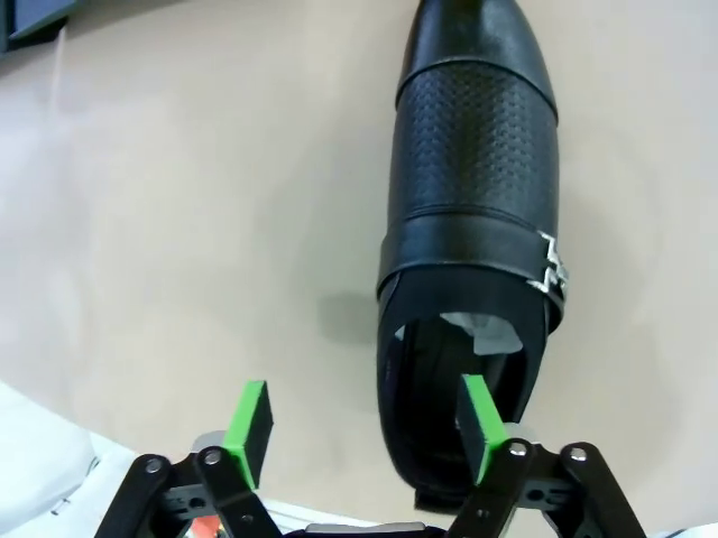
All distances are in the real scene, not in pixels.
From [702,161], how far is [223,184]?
1.029 feet

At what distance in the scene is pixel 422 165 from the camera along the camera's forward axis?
16.5cm

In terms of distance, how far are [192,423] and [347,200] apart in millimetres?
231

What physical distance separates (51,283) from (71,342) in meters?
0.062

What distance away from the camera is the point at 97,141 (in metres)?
0.267

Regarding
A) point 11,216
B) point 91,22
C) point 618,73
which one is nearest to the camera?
point 618,73

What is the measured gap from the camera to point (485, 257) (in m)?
0.147

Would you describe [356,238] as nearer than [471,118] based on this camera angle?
No

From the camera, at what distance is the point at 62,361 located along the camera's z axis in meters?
0.341

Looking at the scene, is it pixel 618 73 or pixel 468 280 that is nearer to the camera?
pixel 468 280

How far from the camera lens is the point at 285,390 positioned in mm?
284

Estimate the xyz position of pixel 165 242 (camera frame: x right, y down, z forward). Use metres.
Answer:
(-0.141, -0.026, 0.274)

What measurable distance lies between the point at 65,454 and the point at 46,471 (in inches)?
1.73

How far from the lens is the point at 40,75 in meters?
0.265

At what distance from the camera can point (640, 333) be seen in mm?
220

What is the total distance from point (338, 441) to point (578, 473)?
22.7 cm

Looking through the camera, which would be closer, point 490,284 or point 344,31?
point 490,284

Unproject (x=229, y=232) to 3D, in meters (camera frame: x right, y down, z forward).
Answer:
(-0.086, -0.030, 0.261)

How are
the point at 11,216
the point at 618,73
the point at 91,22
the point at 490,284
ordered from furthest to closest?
1. the point at 11,216
2. the point at 91,22
3. the point at 618,73
4. the point at 490,284

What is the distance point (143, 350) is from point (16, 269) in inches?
7.97

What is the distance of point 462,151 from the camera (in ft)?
0.519

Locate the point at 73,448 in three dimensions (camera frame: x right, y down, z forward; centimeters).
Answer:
(-40.3, 24.2, 43.8)

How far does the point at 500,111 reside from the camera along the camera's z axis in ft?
0.523
